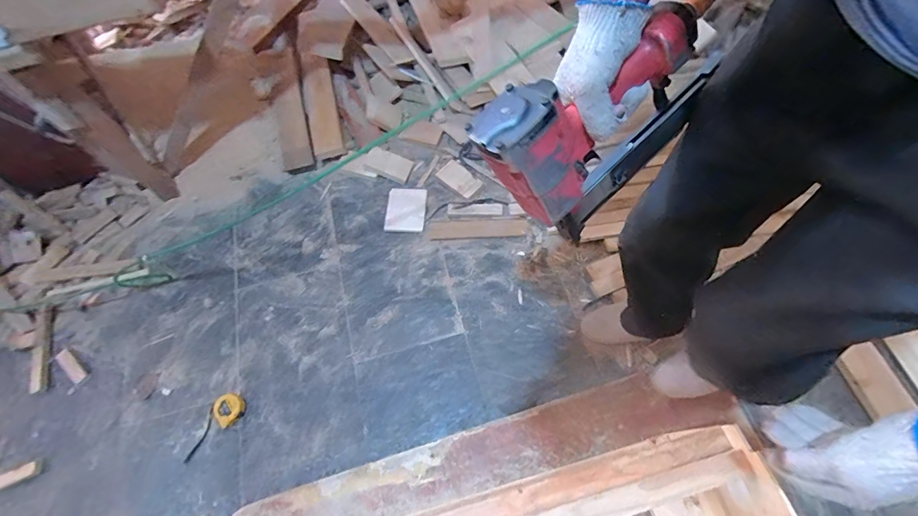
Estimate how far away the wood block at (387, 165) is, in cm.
134.7
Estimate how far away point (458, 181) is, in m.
1.284
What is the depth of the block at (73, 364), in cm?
108.1
